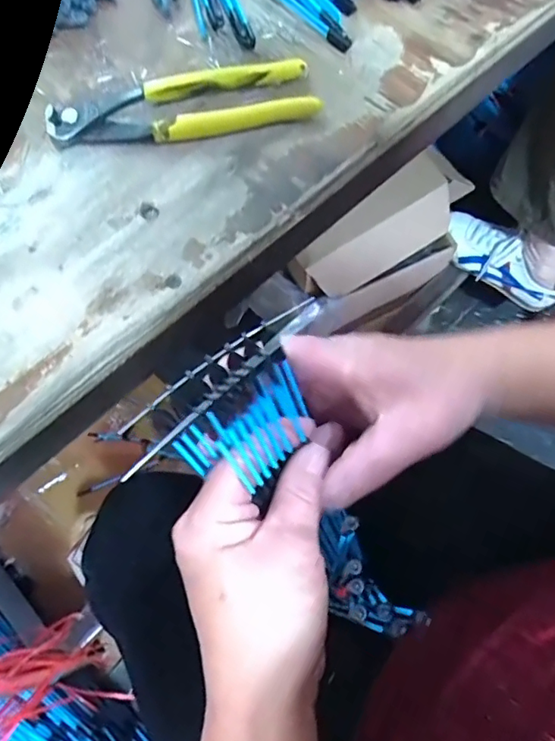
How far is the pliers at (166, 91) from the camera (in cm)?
33.9
